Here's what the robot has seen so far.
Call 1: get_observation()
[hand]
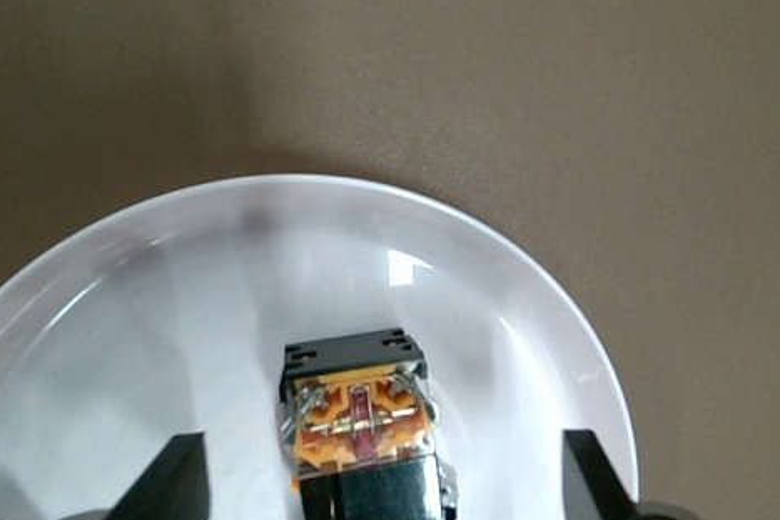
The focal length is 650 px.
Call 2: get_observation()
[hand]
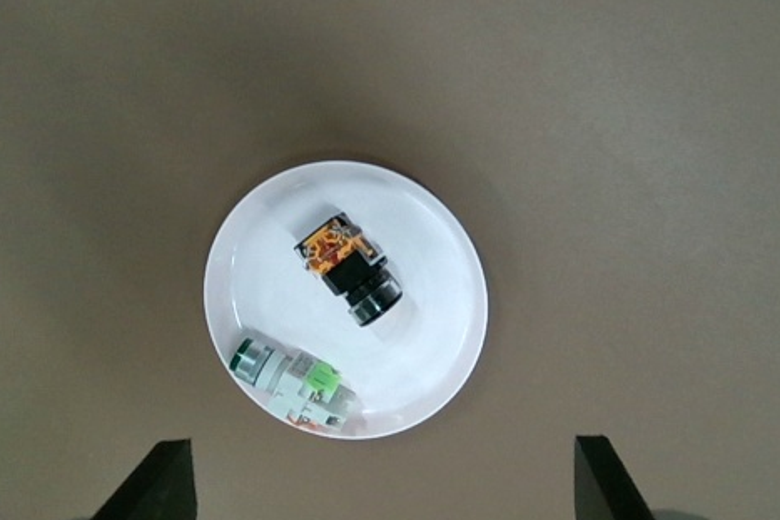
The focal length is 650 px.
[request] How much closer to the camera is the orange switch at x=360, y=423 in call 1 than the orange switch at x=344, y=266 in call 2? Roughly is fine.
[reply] 246 mm
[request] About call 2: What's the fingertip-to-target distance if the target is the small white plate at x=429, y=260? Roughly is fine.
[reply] Approx. 251 mm
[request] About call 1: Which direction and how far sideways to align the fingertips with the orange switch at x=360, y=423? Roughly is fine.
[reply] 5 mm to the left
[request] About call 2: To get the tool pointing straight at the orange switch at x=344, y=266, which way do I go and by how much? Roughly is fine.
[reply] 37 mm to the left, 1 mm up
